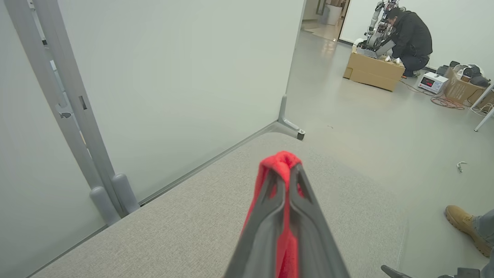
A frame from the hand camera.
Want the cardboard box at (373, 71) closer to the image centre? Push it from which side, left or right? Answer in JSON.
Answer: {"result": "right"}
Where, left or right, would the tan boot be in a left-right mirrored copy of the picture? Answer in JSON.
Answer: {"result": "left"}
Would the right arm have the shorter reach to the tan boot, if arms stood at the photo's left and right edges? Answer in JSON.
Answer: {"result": "yes"}
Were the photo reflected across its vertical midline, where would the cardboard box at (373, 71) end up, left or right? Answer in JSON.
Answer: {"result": "left"}
